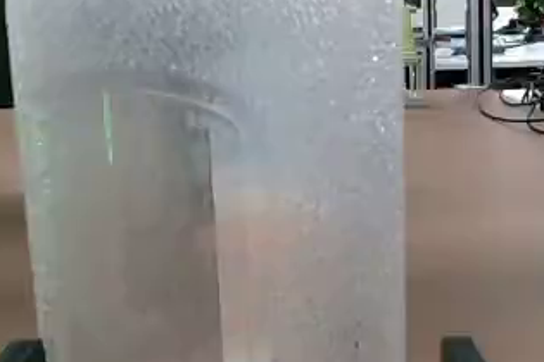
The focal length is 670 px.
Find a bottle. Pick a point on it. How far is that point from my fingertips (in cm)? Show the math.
Where the fingertips would meet: pixel (250, 347), depth ≈ 15.6 cm
Bottle: pixel (218, 111), depth ≈ 12.7 cm
Forward = object depth - fingertip depth = 12.7 - 15.6 = -2.9 cm
Right of the fingertips ≈ -0.5 cm
Down from the fingertips ≈ -5.5 cm
Straight-line distance = √(forward² + right² + down²) = √((-2.9)² + (-0.5)² + (-5.5)²) = 6.2 cm
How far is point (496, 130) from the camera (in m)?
0.982
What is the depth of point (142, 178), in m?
0.127
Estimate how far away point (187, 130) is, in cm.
12.7
